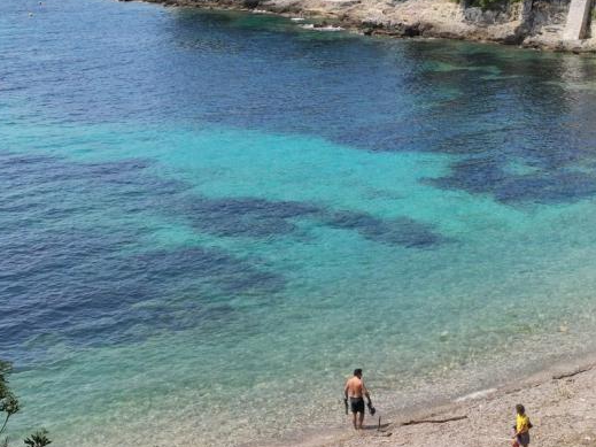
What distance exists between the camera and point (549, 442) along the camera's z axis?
20.7 m

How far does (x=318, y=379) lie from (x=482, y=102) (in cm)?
3353

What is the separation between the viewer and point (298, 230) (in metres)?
35.3

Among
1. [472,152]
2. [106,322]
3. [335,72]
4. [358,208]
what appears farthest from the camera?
[335,72]

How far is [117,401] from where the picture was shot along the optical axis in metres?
24.0

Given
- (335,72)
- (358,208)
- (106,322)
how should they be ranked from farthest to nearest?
(335,72), (358,208), (106,322)

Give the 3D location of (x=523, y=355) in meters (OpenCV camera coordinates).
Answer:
(5.83, 3.39, 25.26)

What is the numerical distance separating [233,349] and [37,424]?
17.7ft

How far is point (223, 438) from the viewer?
22.4 m

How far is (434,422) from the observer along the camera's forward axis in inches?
881

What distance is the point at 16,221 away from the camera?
3699 centimetres

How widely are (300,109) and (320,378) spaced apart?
107 ft

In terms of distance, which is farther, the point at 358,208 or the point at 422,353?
the point at 358,208

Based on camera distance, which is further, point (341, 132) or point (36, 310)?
point (341, 132)

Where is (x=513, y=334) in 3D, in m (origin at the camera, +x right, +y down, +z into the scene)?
(5.84, 2.99, 26.37)

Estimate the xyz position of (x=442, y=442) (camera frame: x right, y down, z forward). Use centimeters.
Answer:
(314, 469, 2135)

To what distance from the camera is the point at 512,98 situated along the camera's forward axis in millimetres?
55450

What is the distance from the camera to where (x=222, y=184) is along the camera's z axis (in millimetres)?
41437

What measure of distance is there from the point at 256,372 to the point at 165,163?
21.6 meters

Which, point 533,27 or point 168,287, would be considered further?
point 533,27

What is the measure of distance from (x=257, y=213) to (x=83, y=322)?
10.7 meters

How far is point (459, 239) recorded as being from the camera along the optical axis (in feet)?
110

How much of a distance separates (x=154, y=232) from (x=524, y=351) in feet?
49.7
